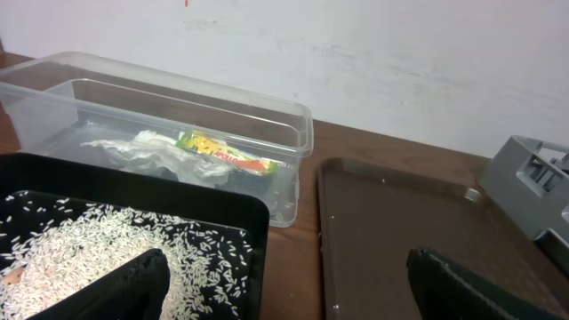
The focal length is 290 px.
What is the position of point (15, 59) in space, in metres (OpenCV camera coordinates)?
(-0.522, -0.195, 0.551)

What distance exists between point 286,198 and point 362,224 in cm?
11.1

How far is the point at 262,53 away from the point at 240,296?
443 mm

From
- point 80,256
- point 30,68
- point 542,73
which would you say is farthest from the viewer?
point 542,73

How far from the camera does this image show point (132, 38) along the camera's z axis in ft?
1.79

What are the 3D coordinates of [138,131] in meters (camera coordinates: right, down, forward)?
(-0.153, -0.030, 0.296)

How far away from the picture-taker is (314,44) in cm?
54.2

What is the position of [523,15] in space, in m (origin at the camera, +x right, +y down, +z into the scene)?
(0.422, -0.259, 0.510)

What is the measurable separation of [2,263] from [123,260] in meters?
0.09

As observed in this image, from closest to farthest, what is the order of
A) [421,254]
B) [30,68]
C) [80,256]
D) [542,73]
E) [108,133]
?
[421,254], [80,256], [108,133], [30,68], [542,73]

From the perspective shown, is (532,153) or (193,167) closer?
(193,167)

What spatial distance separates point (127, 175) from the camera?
291 millimetres

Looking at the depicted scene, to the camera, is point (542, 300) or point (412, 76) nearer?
point (542, 300)

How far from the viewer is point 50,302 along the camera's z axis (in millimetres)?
212

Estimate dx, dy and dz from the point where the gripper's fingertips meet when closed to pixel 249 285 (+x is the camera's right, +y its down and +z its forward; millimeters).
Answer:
(-33, 80, 167)

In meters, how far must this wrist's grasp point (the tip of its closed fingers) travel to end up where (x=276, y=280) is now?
0.20

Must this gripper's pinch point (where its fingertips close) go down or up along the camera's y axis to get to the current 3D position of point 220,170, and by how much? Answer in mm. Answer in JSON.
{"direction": "up", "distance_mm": 24}

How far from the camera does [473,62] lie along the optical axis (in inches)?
21.72

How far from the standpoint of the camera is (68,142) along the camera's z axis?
30.6 cm

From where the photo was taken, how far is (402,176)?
18.92 inches

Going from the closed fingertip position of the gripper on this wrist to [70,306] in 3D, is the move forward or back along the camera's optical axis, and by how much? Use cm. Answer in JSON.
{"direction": "back", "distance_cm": 3.5}

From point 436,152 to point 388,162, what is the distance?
0.17 meters

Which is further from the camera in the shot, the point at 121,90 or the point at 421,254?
the point at 121,90

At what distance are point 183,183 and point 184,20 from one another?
1.222ft

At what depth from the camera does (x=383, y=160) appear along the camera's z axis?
21.00 inches

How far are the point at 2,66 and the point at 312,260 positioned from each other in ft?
2.10

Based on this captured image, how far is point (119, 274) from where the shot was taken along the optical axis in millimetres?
74
